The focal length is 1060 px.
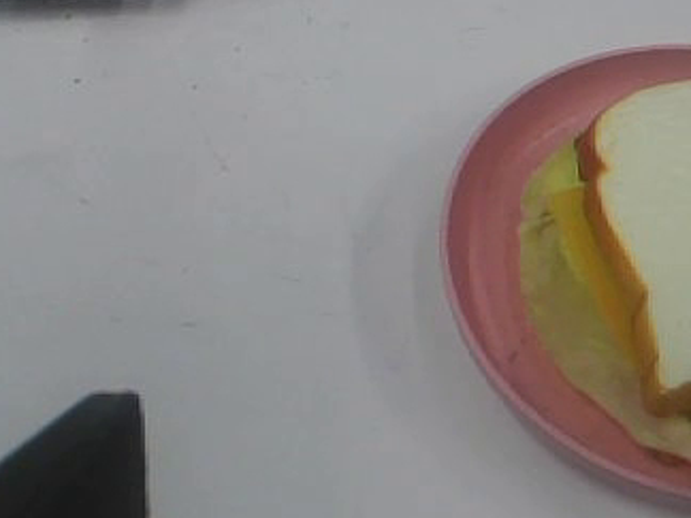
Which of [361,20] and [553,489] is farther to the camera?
[361,20]

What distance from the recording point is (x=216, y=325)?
423mm

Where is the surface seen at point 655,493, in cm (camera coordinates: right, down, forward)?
(10.5, 7.9, 35.7)

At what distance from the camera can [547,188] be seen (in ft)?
1.348

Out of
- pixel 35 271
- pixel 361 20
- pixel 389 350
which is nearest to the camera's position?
pixel 389 350

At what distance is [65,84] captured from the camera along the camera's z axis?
1.676ft

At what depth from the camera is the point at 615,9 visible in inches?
20.08

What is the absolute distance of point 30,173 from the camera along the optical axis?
479 mm

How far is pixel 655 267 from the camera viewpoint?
1.165 ft

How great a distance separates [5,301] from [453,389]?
18.1 centimetres

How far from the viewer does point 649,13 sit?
0.506 m

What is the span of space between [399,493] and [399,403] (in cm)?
3.4

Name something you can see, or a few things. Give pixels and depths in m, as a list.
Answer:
- round salmon-pink plate (506, 156): 0.434 m

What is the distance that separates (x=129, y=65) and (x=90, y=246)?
0.352ft

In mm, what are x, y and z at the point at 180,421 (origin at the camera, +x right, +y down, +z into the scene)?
(-59, 58, 400)

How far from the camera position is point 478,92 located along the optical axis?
48.5cm

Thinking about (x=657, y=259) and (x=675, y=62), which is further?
(x=675, y=62)

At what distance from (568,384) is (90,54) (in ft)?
0.934
